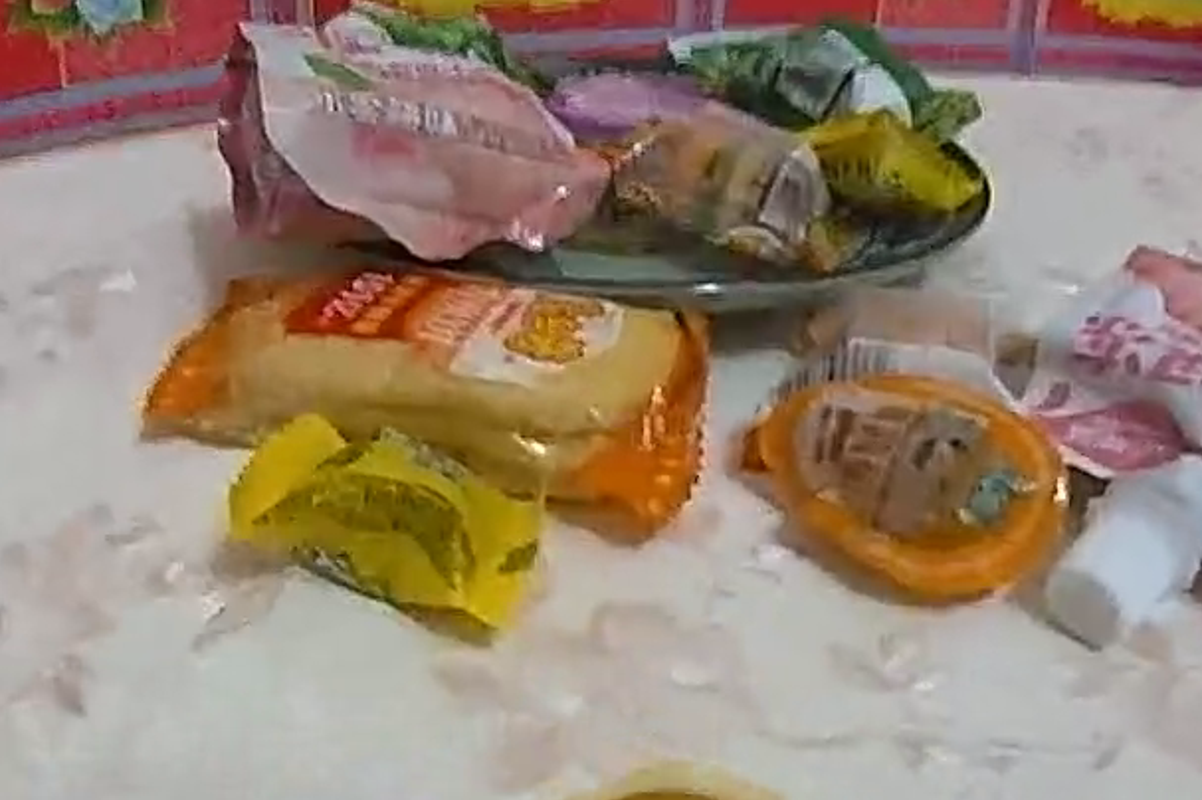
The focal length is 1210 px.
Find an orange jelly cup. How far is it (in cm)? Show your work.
Position in the image: (911, 476)
Opposite edges: (780, 393), (1042, 568)
Apparent size = √((1042 − 780)² + (568 − 393)²) = 315 px
Actual size ≈ 4.9 cm
Depth = focal length × actual size / apparent size = 1210 × 4.9 / 315 = 18.8 cm
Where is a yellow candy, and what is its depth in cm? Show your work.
Position in the image: (381, 507)
Opposite edges: (243, 461), (531, 579)
Apparent size = √((531 − 243)² + (579 − 461)²) = 311 px
Actual size ≈ 4.5 cm
Depth = focal length × actual size / apparent size = 1210 × 4.5 / 311 = 17.5 cm
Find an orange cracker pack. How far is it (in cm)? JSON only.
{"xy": [430, 379], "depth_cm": 18.2}
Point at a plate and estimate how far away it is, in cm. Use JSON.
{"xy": [923, 240], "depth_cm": 25.9}
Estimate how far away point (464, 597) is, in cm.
16.0
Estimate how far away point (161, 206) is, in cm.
28.5
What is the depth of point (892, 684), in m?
0.164
